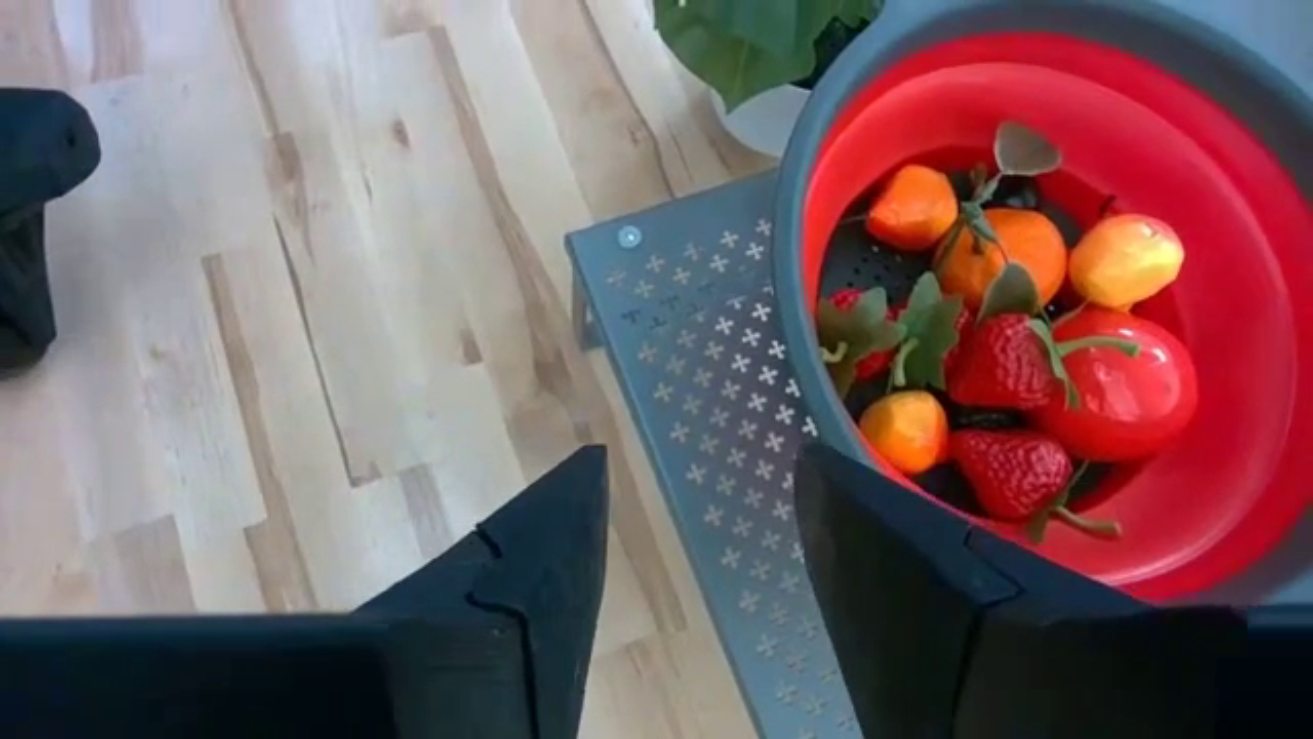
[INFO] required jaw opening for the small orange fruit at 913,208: 2.8 centimetres.
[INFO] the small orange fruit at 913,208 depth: 24.3 centimetres.
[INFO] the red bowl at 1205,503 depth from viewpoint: 21.2 centimetres.
